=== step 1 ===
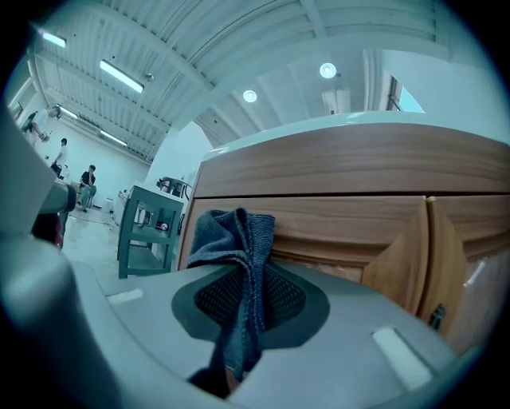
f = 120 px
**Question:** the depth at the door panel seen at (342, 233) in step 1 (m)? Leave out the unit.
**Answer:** 0.076

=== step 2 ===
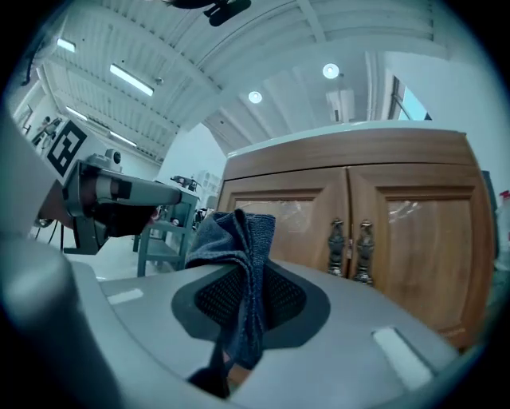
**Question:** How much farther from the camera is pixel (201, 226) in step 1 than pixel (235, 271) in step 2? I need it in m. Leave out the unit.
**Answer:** 0.027

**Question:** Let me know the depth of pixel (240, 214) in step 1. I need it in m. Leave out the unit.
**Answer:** 0.097

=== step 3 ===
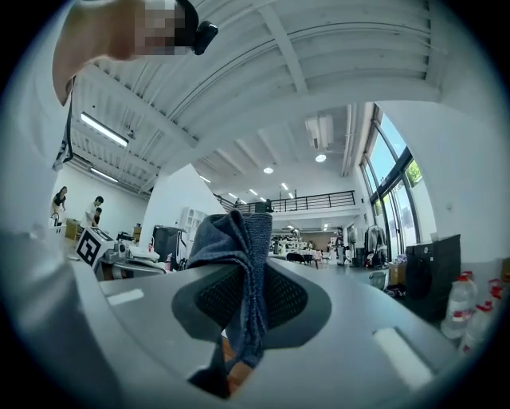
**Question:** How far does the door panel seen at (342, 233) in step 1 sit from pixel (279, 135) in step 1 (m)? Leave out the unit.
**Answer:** 0.124

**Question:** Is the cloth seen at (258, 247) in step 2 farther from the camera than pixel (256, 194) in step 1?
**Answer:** no

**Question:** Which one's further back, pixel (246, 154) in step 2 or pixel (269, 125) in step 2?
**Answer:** pixel (269, 125) in step 2

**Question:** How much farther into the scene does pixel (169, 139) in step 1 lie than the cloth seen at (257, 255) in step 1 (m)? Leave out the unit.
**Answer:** 2.420

